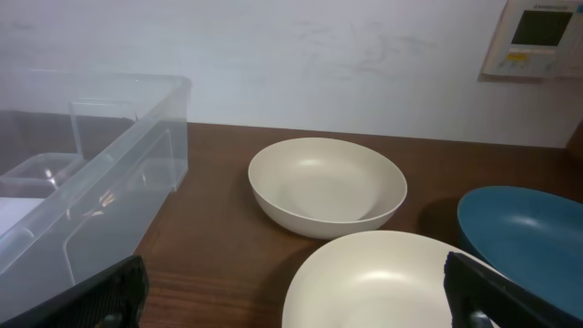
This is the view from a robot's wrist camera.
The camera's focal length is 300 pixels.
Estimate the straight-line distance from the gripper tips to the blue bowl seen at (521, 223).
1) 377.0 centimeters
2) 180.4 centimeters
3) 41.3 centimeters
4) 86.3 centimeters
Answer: 3) 41.3 centimeters
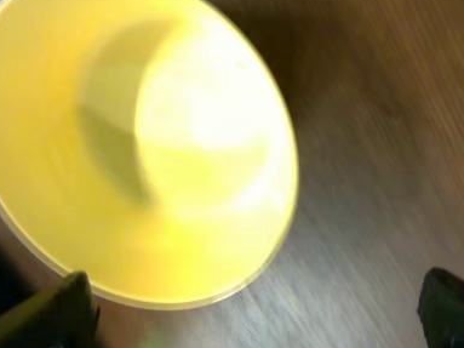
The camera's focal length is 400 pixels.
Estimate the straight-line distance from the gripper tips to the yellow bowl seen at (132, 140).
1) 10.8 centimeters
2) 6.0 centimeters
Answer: 1) 10.8 centimeters
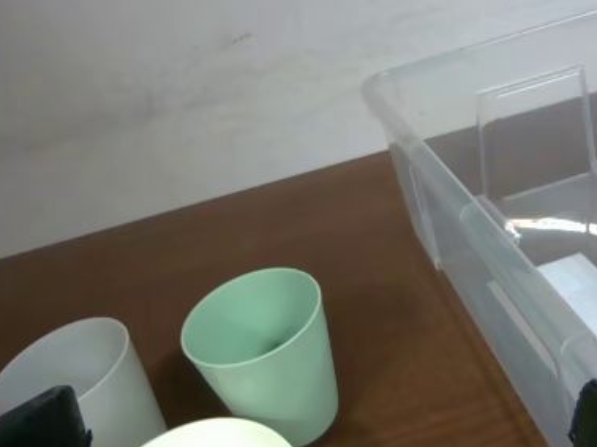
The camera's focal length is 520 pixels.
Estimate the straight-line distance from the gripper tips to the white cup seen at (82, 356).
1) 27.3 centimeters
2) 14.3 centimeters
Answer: 1) 27.3 centimeters
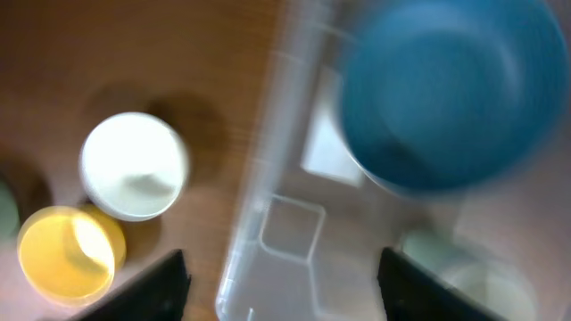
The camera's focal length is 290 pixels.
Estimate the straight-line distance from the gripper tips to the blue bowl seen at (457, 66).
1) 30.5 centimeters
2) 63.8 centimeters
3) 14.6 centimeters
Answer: 1) 30.5 centimeters
